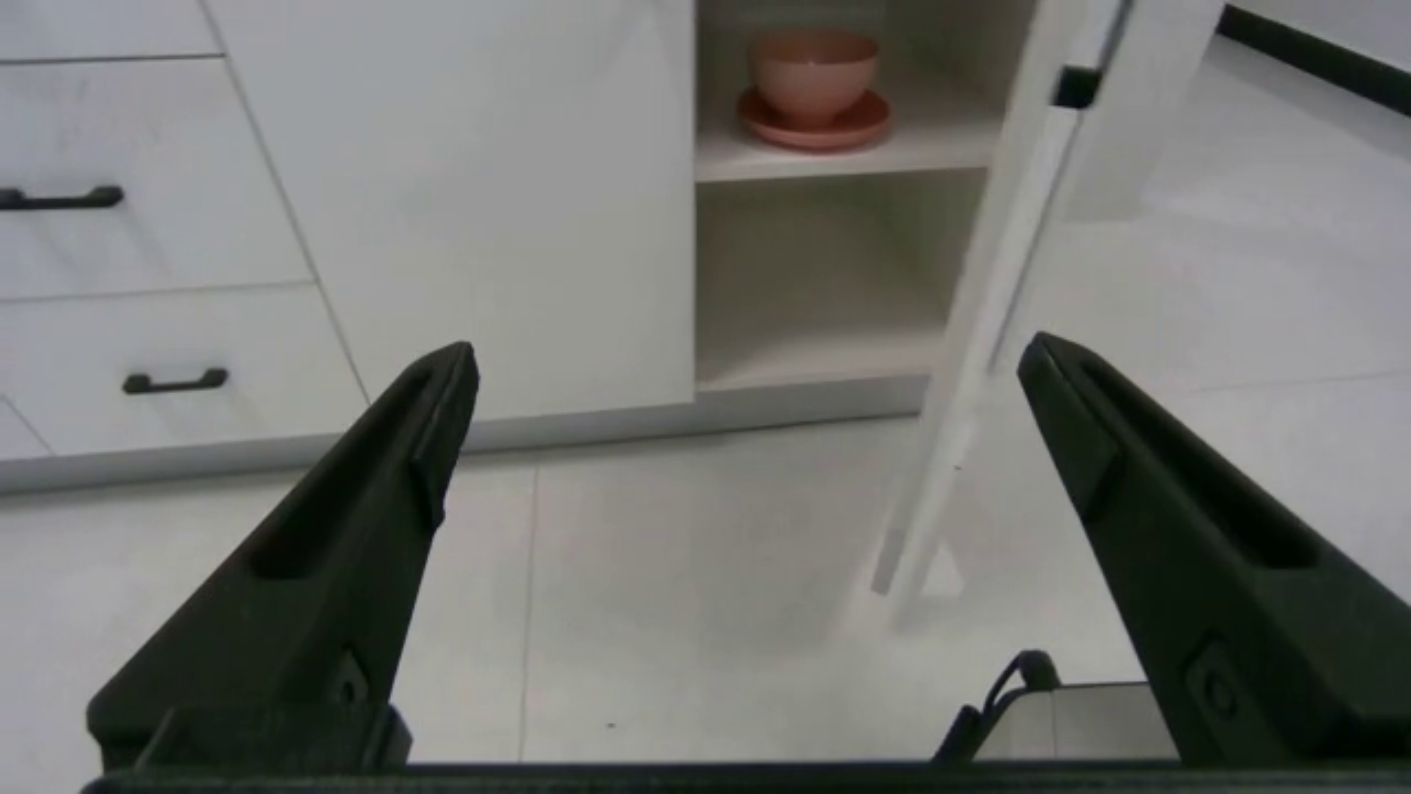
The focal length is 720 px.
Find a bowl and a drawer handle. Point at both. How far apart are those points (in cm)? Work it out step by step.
Bowl: pixel (805, 80), depth ≈ 73.7 cm
Drawer handle: pixel (212, 378), depth ≈ 77.8 cm
Offset in the image plane ≈ 71.1 cm
Depth offset = 77.8 - 73.7 = 4.1 cm
Distance = √(offset in the image plane² + depth offset²) = √(71.1² + 4.1²) = 71.2 cm
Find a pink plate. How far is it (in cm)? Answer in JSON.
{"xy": [865, 120], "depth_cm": 76.9}
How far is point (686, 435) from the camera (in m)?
0.989
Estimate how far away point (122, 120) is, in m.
0.613
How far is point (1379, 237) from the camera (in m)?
1.402
